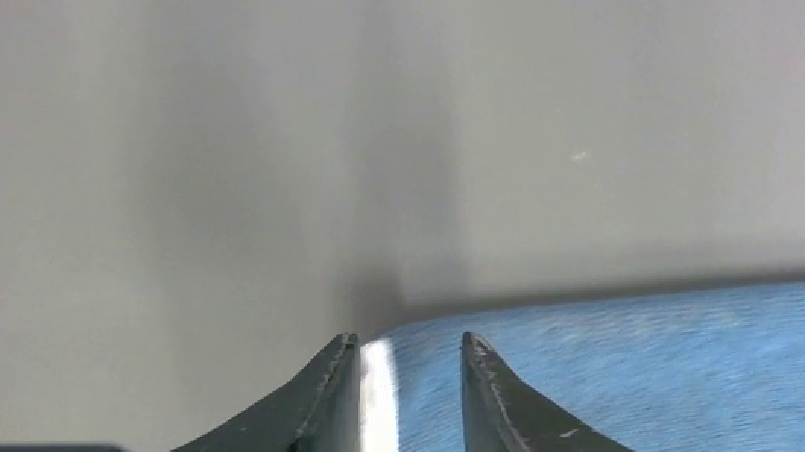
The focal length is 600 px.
Is the royal blue cloth seen at 746,373 left or right of the gripper, and by how much? Tell me briefly. 0.121 m right.
Question for the scene: gripper goes 0.057 m ahead in its facing direction — is the royal blue cloth seen at 746,373 still beyond it? (Y/N) N
